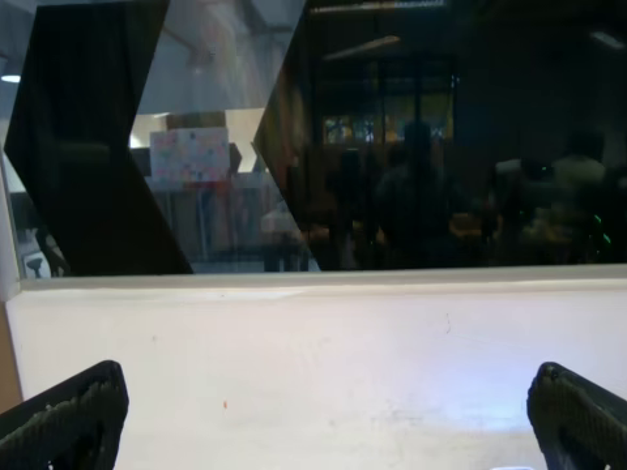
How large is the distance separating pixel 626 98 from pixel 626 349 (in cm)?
37.4

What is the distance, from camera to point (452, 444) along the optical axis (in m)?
0.676

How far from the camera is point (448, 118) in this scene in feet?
2.065

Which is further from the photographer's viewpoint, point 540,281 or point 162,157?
point 162,157

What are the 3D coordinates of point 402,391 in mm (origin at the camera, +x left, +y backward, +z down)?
(-142, -667, 247)

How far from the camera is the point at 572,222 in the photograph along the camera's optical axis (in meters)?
0.639

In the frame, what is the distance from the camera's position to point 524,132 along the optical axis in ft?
2.041

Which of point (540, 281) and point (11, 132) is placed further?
point (11, 132)

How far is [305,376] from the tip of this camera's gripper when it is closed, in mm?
611

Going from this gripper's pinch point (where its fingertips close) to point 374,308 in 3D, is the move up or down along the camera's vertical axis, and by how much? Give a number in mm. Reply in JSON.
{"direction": "down", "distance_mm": 79}

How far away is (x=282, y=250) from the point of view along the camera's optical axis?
2.264ft

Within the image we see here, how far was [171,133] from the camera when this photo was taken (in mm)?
671

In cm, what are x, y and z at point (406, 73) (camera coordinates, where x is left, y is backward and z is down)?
(-13.8, -62.3, -23.9)

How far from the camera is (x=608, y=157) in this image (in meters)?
0.617

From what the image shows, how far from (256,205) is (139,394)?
36.9 cm

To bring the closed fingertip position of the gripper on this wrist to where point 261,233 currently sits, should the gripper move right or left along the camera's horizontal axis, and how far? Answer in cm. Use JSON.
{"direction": "left", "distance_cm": 8.4}

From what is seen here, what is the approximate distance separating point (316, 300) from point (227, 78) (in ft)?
1.197

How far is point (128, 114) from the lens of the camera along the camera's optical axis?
670mm

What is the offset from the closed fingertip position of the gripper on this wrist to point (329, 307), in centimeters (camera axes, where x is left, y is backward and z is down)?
(-2.4, -55.6, 7.7)

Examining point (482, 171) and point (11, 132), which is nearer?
point (482, 171)

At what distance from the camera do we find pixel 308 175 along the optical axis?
2.182ft

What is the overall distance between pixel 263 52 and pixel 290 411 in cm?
56.4

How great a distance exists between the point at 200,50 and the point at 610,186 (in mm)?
653

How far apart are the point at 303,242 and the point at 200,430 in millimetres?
358

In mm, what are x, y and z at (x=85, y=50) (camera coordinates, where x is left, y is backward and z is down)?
(350, -656, -284)
